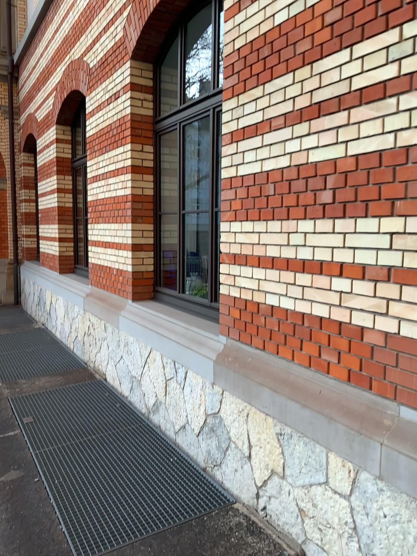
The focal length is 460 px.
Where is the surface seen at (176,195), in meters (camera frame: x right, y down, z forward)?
(-0.30, -0.72, 4.36)

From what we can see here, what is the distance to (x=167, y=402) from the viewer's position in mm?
3760

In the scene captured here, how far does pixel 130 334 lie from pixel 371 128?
310cm

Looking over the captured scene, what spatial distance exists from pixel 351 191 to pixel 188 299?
7.69 ft

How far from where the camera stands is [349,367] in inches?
85.9

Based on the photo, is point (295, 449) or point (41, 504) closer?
point (295, 449)

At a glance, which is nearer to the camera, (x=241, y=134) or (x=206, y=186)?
(x=241, y=134)

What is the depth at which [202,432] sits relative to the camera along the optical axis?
10.8 ft

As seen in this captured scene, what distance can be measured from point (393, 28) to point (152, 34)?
3.00m

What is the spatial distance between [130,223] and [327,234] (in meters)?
2.86

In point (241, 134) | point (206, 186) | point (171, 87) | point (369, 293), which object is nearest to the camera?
point (369, 293)

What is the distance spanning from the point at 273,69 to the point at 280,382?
1.73 m

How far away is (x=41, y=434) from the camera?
3.66m

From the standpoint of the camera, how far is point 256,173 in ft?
9.06

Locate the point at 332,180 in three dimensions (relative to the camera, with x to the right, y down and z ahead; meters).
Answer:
(0.60, -0.44, 2.23)

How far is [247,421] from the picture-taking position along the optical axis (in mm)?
2748

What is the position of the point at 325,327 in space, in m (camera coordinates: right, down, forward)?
(0.59, 0.28, 2.32)

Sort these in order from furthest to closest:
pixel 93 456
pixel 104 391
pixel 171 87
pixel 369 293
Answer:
pixel 104 391 → pixel 171 87 → pixel 93 456 → pixel 369 293

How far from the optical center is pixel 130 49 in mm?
4465

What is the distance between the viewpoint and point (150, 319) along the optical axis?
13.3 feet

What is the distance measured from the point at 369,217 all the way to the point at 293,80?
2.96ft

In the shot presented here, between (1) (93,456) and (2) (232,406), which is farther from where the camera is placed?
(1) (93,456)

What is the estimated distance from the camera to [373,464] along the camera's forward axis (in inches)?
76.4
